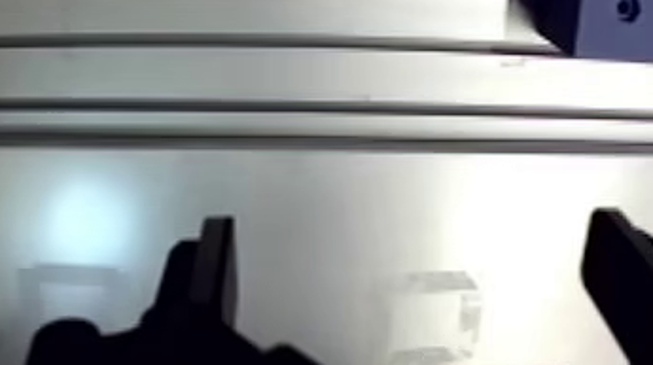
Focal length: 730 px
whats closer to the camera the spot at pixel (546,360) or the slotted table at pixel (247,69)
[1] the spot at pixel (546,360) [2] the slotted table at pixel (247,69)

2

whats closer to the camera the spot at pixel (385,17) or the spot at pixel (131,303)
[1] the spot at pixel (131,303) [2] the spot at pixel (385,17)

2

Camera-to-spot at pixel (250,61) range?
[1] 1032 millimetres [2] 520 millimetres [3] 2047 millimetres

2

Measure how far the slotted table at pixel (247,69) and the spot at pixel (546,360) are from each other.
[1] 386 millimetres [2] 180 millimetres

1

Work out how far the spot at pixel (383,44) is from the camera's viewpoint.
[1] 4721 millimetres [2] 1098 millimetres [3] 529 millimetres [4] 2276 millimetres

3

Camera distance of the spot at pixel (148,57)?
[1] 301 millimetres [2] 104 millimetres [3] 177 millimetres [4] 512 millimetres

4

